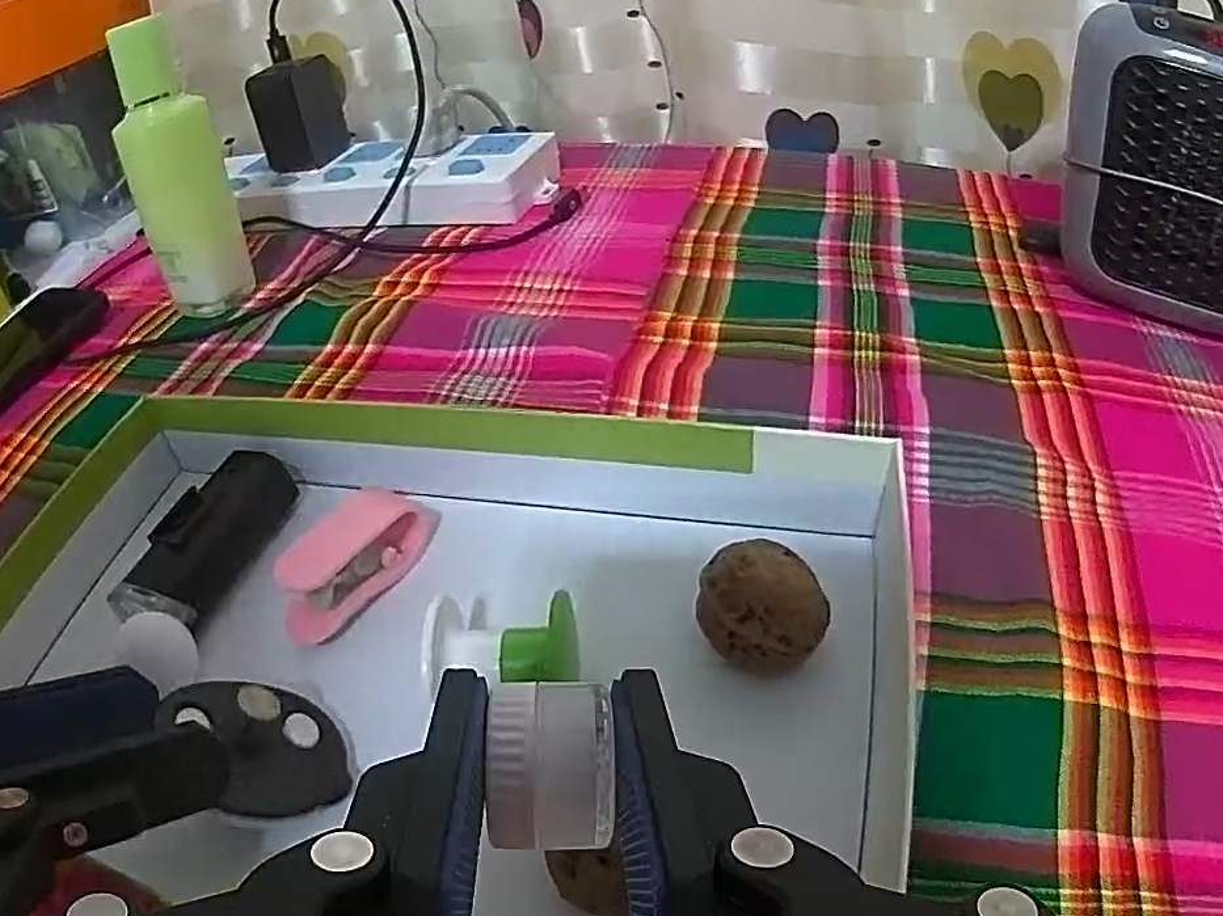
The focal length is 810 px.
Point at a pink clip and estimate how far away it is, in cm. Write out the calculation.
Position in the image: (366, 544)
Edge pixels: (285, 615), (415, 503)
Apparent size = sqrt((415 - 285)^2 + (615 - 503)^2) = 172 px
True size: about 4.8 cm
Depth = focal length * true size / apparent size = 810 * 4.8 / 172 = 22.6 cm
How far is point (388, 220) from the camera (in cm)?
41.5
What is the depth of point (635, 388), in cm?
27.1
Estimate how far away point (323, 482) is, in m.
0.254
